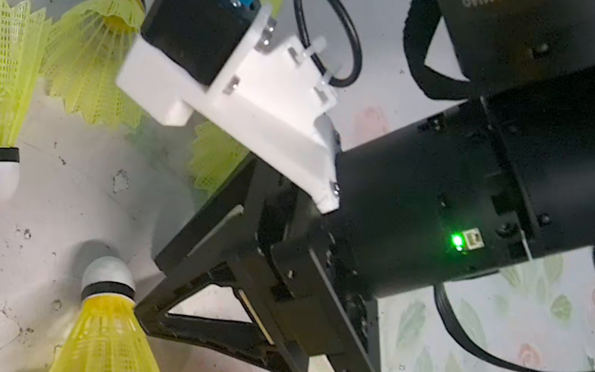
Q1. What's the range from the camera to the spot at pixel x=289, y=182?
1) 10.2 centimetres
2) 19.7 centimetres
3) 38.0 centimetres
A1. 2)

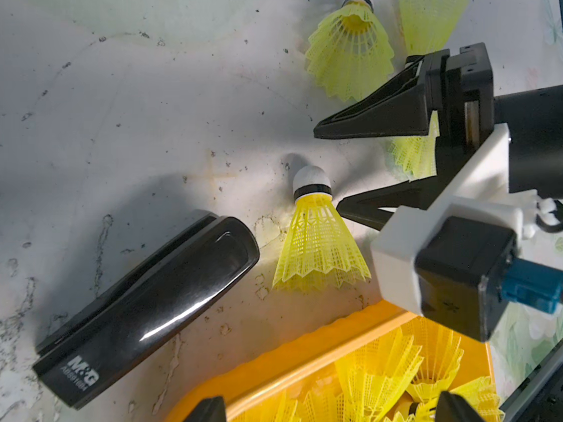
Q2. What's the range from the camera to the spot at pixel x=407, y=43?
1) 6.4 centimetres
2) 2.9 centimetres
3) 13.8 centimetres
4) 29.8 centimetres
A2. 4)

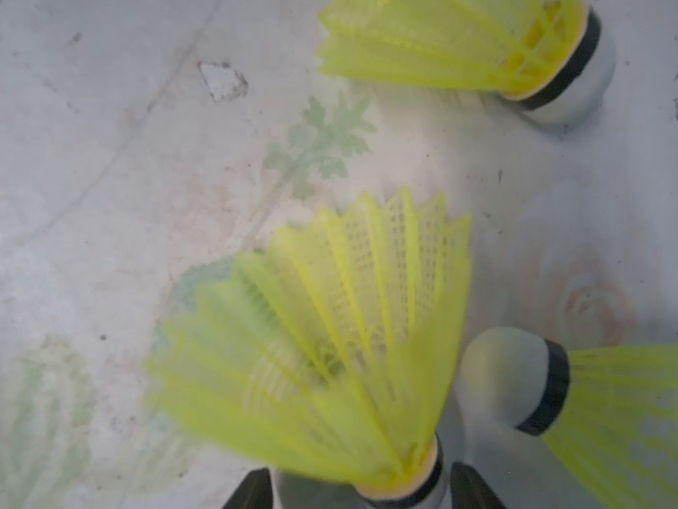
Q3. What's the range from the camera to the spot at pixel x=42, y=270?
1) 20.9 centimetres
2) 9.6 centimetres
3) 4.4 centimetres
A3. 2)

